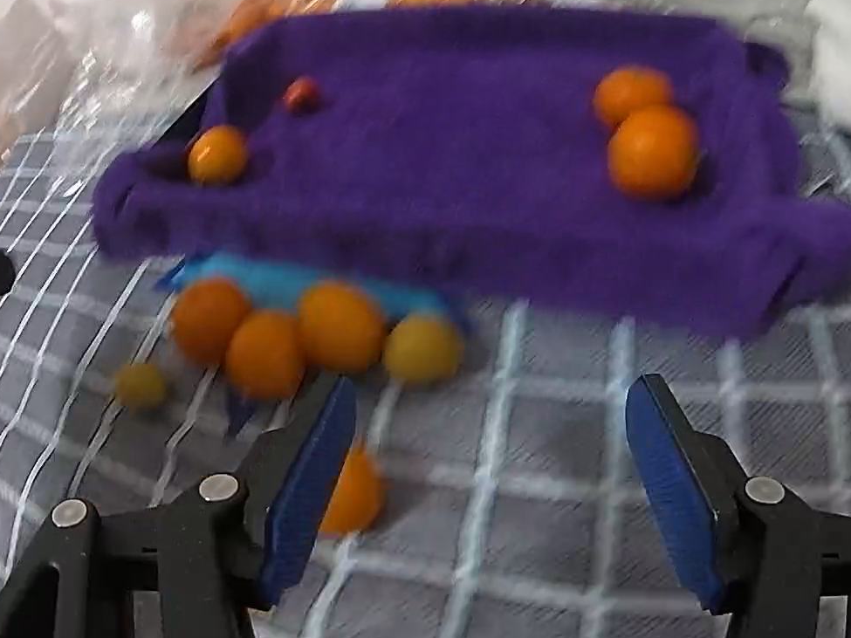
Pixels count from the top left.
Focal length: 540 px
Which way would a fan aimed from the yellowish fruit @ (422, 346) at the orange @ (655, 150) push the air, left or right as seen by the camera?
A. right B. left
A
Would a gripper moving from the orange @ (655, 150) to the yellowish fruit @ (422, 346) need to go rightward in the frame?
A. yes B. no
B
Picture a shutter sliding up over the image from the bottom. Which gets covered first: the yellowish fruit @ (422, 346) or the orange @ (655, 150)?
A. the orange B. the yellowish fruit
B
